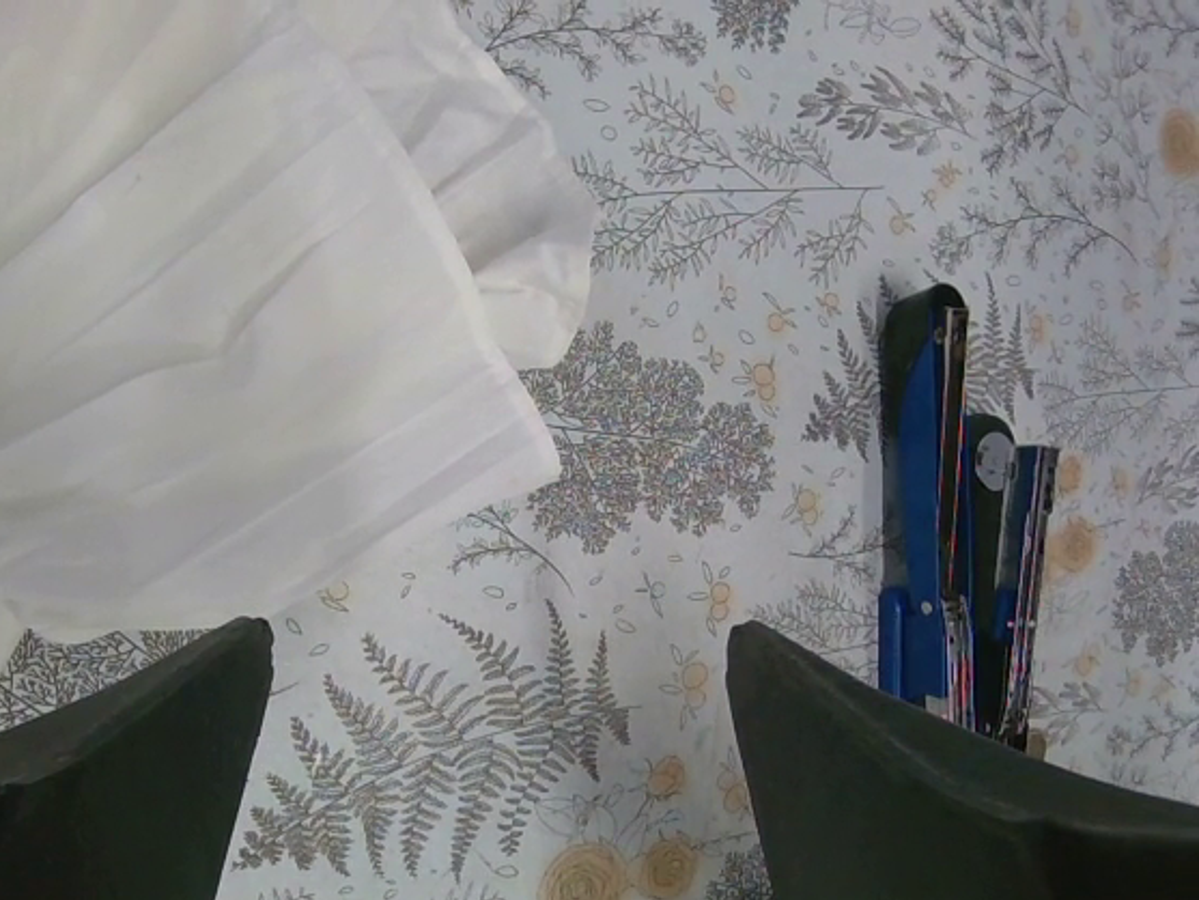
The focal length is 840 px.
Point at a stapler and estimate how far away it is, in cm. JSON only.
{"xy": [971, 489], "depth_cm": 39.1}
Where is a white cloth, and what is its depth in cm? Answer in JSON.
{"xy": [168, 345], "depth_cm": 24.1}
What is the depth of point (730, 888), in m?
0.37
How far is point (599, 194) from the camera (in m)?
0.33
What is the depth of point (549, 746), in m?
0.33
